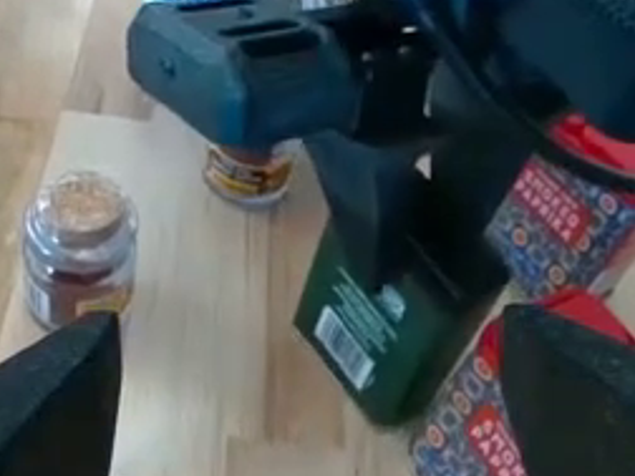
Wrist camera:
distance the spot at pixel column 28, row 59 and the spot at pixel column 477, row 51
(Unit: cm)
28.2

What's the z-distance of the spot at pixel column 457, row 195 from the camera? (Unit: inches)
10.3

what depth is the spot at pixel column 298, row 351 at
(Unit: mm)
327

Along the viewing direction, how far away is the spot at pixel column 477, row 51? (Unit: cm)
19.2

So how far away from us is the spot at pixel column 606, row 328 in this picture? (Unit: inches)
10.2

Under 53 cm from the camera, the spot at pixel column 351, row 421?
Yes

